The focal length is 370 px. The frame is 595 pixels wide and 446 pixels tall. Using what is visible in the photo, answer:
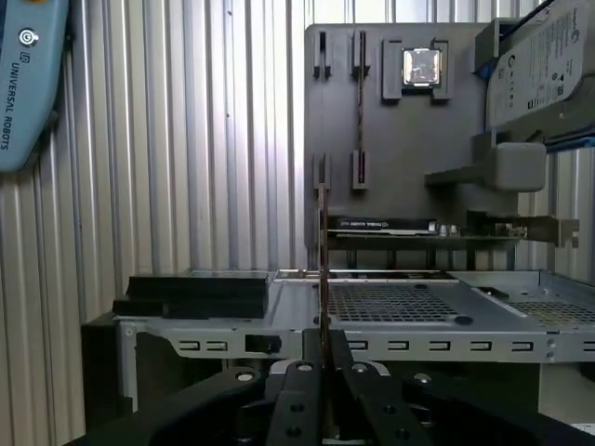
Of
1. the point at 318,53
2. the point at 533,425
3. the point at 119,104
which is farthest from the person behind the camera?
the point at 119,104

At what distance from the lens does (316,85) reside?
347 mm

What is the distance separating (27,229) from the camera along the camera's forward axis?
14.59 inches

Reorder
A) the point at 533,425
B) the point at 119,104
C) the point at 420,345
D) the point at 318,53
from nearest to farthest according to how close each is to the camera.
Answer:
the point at 533,425 → the point at 420,345 → the point at 318,53 → the point at 119,104

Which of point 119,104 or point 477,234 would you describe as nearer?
point 477,234

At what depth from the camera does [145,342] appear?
0.21 meters

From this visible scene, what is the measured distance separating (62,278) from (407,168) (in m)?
0.36

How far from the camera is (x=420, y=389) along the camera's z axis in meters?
0.10

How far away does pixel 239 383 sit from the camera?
0.10 m

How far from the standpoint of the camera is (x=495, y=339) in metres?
0.20

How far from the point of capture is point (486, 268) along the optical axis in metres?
0.36

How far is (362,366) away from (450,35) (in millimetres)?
339

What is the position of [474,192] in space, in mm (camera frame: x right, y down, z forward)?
(169, -33, 350)

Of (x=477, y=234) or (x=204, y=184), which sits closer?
(x=477, y=234)

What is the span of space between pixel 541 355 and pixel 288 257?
224mm

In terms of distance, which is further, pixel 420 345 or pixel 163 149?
pixel 163 149

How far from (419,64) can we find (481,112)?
7.5cm

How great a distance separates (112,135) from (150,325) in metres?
0.24

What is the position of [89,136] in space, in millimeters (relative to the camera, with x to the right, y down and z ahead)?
(-208, -91, 363)

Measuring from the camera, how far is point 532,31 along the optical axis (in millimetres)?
273

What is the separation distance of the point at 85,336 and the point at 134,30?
0.982ft

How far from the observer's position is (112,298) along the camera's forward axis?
37.3cm

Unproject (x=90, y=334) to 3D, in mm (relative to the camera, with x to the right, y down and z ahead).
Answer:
(-115, 59, 202)
